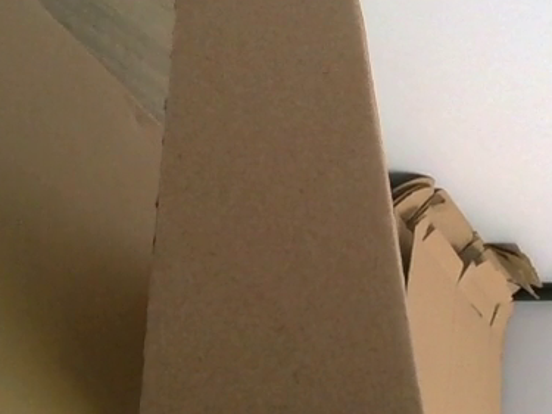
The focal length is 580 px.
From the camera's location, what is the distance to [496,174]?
2.124 ft

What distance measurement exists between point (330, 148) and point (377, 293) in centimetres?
2.3

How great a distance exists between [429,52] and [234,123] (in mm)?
407

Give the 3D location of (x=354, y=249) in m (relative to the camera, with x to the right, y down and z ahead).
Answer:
(0.010, 0.006, 0.076)

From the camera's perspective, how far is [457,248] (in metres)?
0.79

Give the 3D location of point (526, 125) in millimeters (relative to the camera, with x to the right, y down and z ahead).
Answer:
(235, -76, 542)

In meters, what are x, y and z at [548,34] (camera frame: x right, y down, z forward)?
(0.196, -0.124, 0.419)

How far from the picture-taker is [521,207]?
72.7 cm

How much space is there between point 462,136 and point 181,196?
0.54 m

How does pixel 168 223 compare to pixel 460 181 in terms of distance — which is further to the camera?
pixel 460 181

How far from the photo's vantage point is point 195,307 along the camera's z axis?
2.83 inches

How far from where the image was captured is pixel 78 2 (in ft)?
0.99

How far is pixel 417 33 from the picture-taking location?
1.437 feet

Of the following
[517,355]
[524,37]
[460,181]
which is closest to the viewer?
[524,37]

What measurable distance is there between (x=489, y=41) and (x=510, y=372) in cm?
79.2

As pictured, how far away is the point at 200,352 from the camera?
69mm

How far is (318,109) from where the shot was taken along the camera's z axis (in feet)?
0.29

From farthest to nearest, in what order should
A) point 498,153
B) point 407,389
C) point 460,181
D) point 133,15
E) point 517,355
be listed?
point 517,355 > point 460,181 > point 498,153 > point 133,15 > point 407,389

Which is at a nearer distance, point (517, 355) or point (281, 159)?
point (281, 159)

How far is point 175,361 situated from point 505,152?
58.7cm

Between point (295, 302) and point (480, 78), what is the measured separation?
0.46 m

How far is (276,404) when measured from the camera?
67 millimetres
